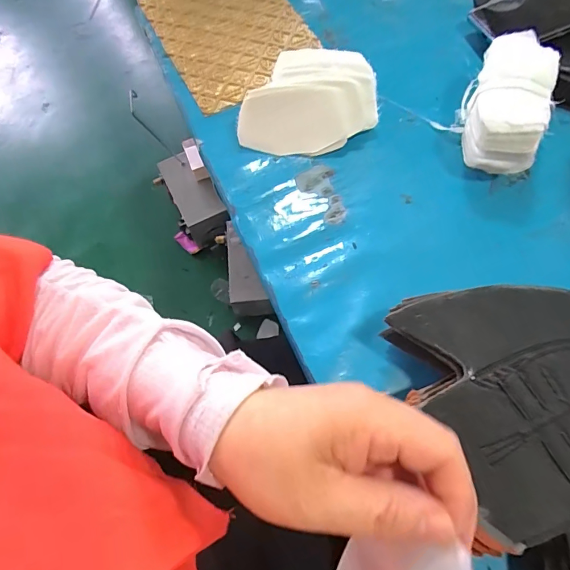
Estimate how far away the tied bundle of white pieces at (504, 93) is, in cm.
36.8
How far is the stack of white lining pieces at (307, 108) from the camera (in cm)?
40.1
